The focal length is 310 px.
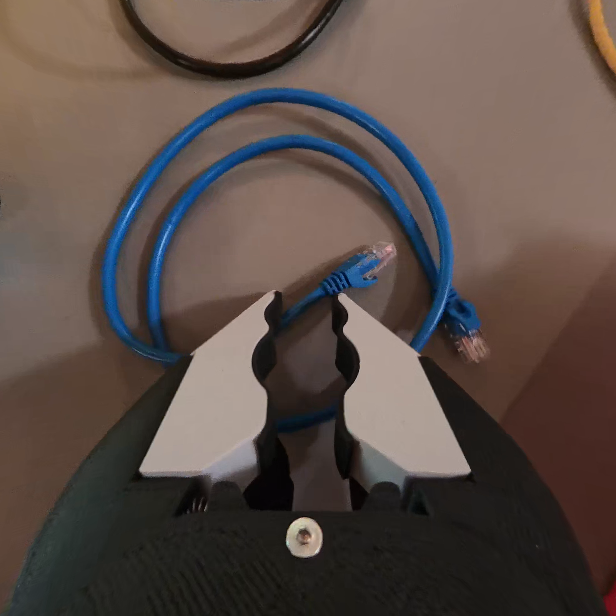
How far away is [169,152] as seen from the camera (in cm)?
16.4

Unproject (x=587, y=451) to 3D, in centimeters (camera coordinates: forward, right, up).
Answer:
(14.1, 13.0, -6.7)

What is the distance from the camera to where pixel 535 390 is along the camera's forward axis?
0.15m

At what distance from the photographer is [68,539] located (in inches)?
2.02

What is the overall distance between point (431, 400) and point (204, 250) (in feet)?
0.43

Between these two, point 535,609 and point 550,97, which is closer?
point 535,609

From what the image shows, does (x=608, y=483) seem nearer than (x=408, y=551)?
No

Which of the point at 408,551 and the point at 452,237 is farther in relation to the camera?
the point at 452,237

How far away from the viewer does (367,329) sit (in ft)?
0.35

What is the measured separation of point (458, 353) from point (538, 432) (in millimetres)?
51

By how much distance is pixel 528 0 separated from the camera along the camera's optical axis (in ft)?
0.62

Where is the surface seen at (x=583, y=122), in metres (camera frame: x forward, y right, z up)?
(0.174, 0.150, 0.100)

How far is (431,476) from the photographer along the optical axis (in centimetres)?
6.1

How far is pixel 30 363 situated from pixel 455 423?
189 mm

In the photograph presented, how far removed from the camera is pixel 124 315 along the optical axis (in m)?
0.16

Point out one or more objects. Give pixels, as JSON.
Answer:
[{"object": "blue cord", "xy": [138, 233]}]

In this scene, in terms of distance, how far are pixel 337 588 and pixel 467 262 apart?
0.15 meters

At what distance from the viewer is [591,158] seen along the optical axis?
6.68 inches
